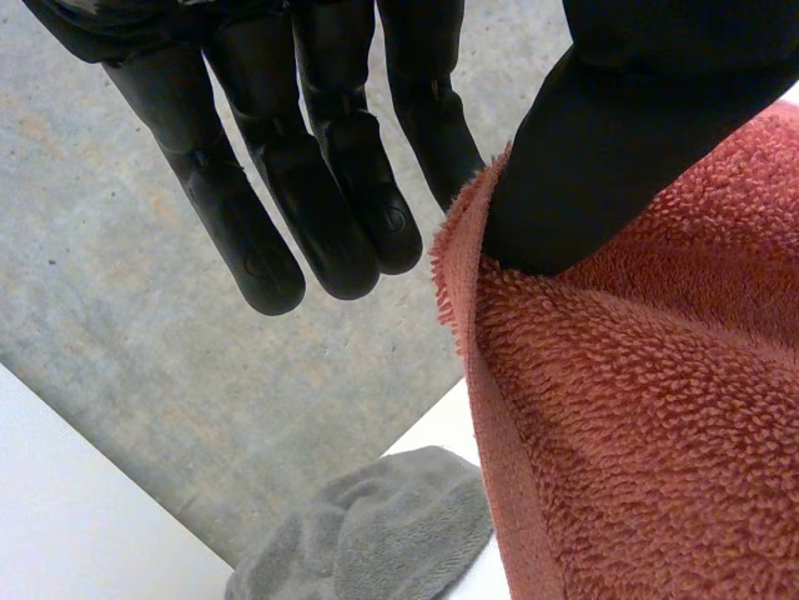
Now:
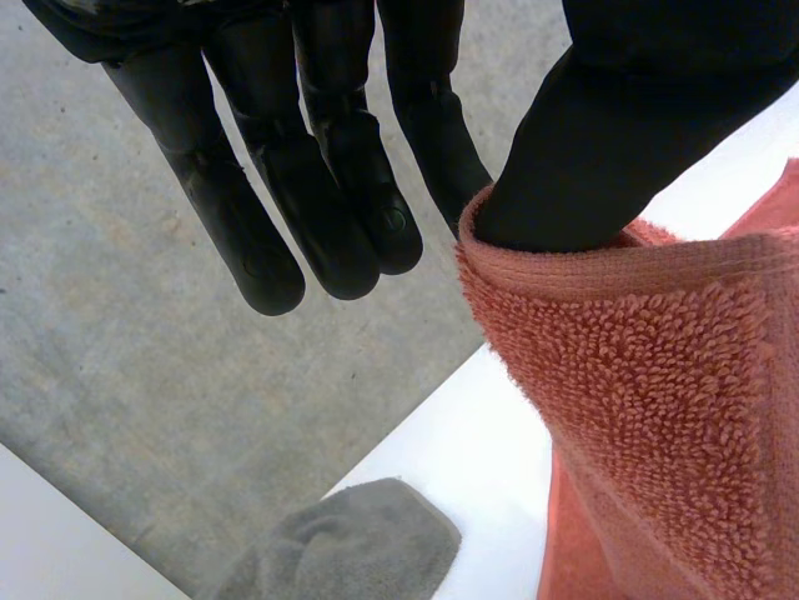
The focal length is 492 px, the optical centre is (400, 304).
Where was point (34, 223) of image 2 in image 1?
[81, 195]
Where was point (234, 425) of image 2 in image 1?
[274, 397]
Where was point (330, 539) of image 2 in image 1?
[371, 502]
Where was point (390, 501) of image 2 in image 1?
[432, 466]
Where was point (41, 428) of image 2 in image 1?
[90, 396]
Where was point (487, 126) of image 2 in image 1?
[529, 89]
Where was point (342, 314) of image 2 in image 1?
[382, 285]
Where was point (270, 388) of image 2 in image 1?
[310, 360]
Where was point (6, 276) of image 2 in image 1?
[56, 248]
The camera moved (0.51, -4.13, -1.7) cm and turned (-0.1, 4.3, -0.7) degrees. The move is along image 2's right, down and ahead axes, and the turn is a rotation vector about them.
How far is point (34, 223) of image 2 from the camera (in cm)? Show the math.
Match in image 1: (81, 195)
Lens distortion: small
With the camera's turn undone = (81, 195) rotated by (0.1, -4.3, 0.7) degrees = (27, 184)
Disparity in y = 184 - 223 = -39 px
Pixels from centre = 184 - 304 = -120 px
Depth = (focal length × move down - pixels from centre × move ahead) / disparity = (492 × (-4.13) - (-120) × (-1.7)) / (-39) = (-2031.96 - 204) / (-39) = -2235.96 / (-39) = 57.3 cm
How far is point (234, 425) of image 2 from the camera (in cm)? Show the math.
Match in image 1: (274, 397)
Lens distortion: small
With the camera's turn undone = (274, 397) rotated by (0.1, -4.3, 0.7) degrees = (233, 396)
Disparity in y = 396 - 425 = -29 px
Pixels from centre = 396 - 304 = 92 px
Depth = (focal length × move down - pixels from centre × move ahead) / disparity = (492 × (-4.13) - 92 × (-1.7)) / (-29) = (-2031.96 - (-156.4)) / (-29) = -1875.56 / (-29) = 64.7 cm
